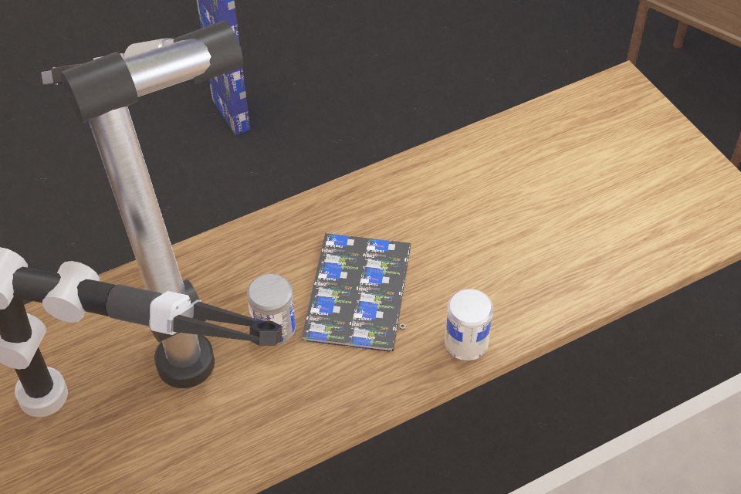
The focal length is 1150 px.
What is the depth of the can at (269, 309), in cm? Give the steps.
Actual size ≈ 7.2 cm
Edges: (249, 311), (293, 307)
Size in the image = √((293 − 249)² + (311 − 307)²) = 44 px
Distance from the camera = focal length × actual size ÷ size in the image = 1150 × 7.2 ÷ 44 = 188.2 cm
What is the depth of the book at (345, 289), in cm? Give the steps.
Actual size ≈ 15.7 cm
Edges: (313, 284), (401, 299)
Size in the image = √((401 − 313)² + (299 − 284)²) = 89 px
Distance from the camera = focal length × actual size ÷ size in the image = 1150 × 15.7 ÷ 89 = 202.9 cm
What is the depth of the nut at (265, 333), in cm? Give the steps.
Actual size ≈ 4.3 cm
Edges: (249, 333), (281, 333)
Size in the image = 281 − 249 = 32 px
Distance from the camera = focal length × actual size ÷ size in the image = 1150 × 4.3 ÷ 32 = 154.5 cm
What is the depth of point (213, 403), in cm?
186.6
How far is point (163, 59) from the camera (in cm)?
160.1
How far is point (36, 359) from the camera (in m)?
1.767
